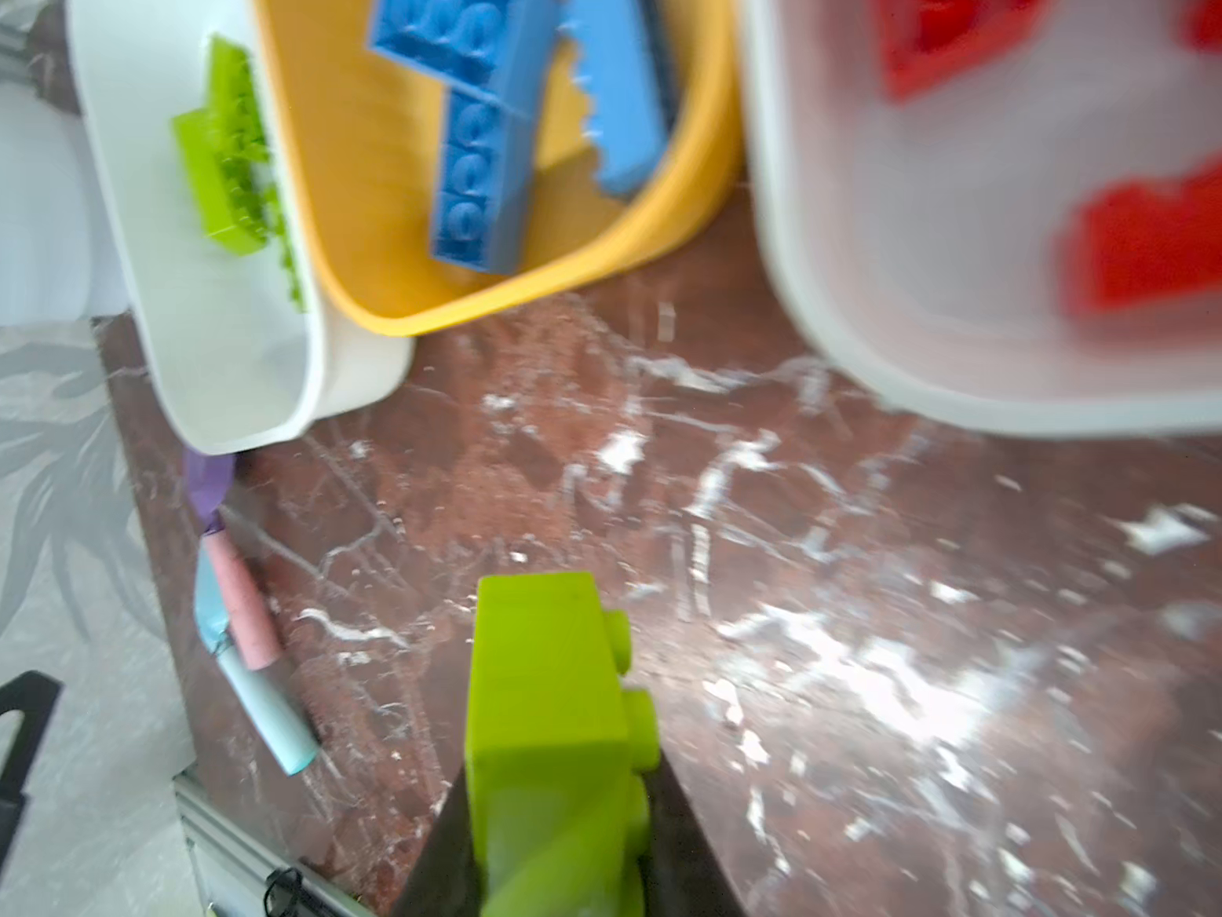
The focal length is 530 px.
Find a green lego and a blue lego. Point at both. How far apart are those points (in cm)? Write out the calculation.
Green lego: pixel (564, 738), depth ~ 5.9 cm
Blue lego: pixel (491, 136), depth ~ 20.1 cm
Offset across the image ~ 14.6 cm
Depth offset = 20.1 - 5.9 = 14.2 cm
Total distance = sqrt(offset across the image**2 + depth offset**2) = sqrt(14.6**2 + 14.2**2) = 20.4 cm
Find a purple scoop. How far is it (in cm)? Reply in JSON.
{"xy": [208, 469], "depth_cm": 37.6}
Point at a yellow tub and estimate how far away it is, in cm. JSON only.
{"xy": [360, 110], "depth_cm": 22.2}
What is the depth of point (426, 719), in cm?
33.0
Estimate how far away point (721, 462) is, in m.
0.200
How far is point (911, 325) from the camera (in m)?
0.153
